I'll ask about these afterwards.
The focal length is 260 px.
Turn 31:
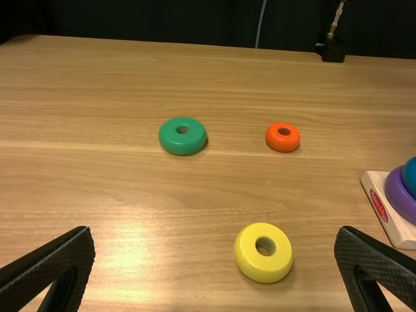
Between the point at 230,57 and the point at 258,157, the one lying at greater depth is the point at 230,57.
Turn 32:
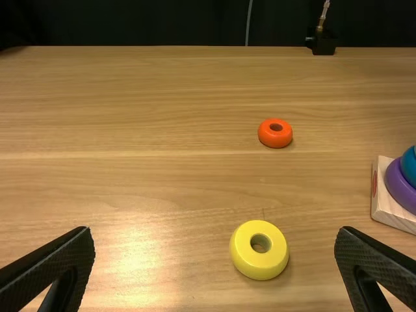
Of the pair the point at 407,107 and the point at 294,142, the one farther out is the point at 407,107.
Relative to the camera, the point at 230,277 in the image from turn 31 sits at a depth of 20.5 centimeters.
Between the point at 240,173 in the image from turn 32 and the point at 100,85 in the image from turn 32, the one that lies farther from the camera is the point at 100,85 in the image from turn 32.
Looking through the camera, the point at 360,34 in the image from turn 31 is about 57.9 centimeters away.
